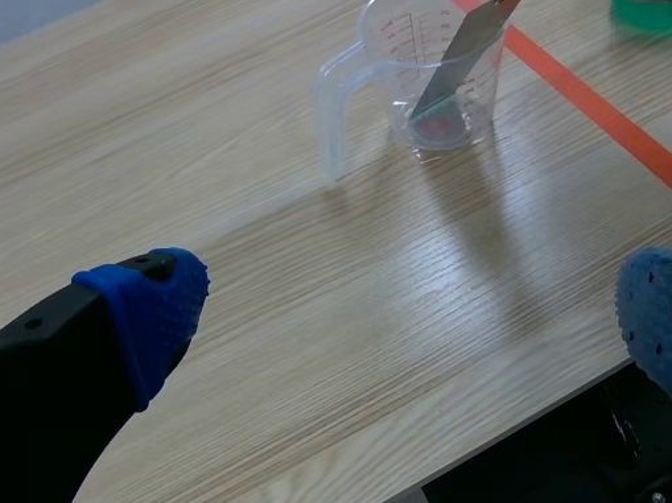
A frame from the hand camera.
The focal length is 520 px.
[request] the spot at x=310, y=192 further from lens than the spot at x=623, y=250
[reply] Yes.
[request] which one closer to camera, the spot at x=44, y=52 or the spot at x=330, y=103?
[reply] The spot at x=330, y=103.
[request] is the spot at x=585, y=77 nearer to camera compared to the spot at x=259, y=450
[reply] No.
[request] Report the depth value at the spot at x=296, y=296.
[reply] About 32.6 cm.
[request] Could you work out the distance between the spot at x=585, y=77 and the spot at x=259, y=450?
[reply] About 33.6 cm.
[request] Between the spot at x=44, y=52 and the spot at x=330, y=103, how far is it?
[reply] About 39.4 cm.
